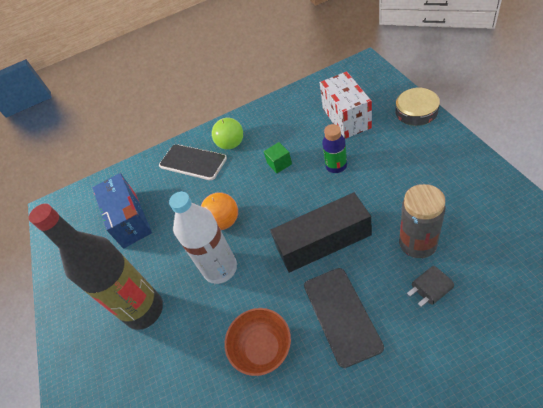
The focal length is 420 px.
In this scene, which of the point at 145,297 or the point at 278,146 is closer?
the point at 145,297

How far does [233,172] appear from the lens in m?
0.912

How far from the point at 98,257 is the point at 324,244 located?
1.169ft

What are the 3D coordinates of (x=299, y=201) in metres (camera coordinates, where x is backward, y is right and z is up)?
(-0.833, 0.054, 0.005)

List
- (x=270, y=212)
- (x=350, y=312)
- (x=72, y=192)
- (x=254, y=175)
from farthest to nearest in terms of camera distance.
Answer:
(x=72, y=192) > (x=254, y=175) > (x=270, y=212) > (x=350, y=312)

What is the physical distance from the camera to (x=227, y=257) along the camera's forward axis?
2.375 feet

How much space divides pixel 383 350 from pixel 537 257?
0.942 feet

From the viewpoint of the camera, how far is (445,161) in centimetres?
82.2

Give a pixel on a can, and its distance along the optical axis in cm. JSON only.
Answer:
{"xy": [417, 106], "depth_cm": 87.4}

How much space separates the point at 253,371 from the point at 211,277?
18.0 centimetres

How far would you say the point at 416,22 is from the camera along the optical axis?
2.537 metres

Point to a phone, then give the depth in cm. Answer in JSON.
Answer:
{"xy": [343, 318], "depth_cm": 66.9}

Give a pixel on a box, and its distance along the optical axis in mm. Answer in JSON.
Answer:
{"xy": [121, 210], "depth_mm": 813}

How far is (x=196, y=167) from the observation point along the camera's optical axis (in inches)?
36.71

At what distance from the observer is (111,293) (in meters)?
0.627

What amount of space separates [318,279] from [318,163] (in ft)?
0.875

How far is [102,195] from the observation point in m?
0.849

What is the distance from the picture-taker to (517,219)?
2.370ft

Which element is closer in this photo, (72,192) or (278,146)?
(278,146)

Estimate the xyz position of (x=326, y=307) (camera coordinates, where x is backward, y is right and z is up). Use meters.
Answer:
(-0.686, 0.089, -0.166)
